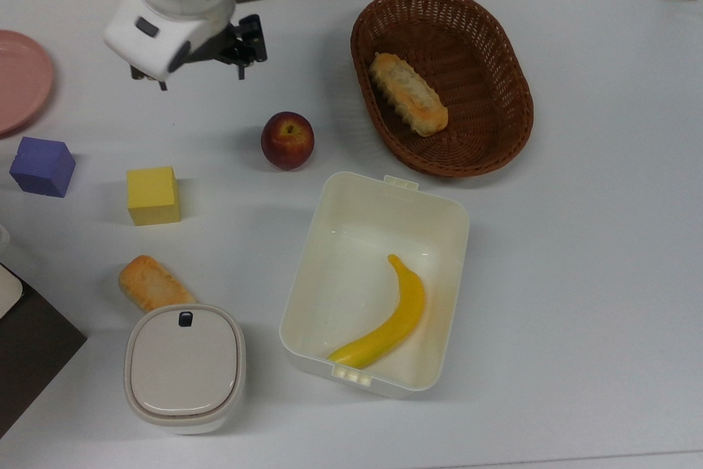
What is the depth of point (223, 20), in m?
0.57
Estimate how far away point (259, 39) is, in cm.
66.5
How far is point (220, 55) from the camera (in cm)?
67.1
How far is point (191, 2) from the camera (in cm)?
52.1
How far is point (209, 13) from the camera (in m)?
0.54
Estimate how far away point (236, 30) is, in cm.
66.3
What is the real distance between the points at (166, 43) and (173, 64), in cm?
2.2
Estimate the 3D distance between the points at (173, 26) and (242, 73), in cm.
20.5
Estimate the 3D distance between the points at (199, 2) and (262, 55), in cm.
18.4
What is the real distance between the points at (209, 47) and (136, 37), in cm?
8.8
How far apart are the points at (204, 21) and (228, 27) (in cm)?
8.4
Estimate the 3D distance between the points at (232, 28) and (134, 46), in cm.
14.7
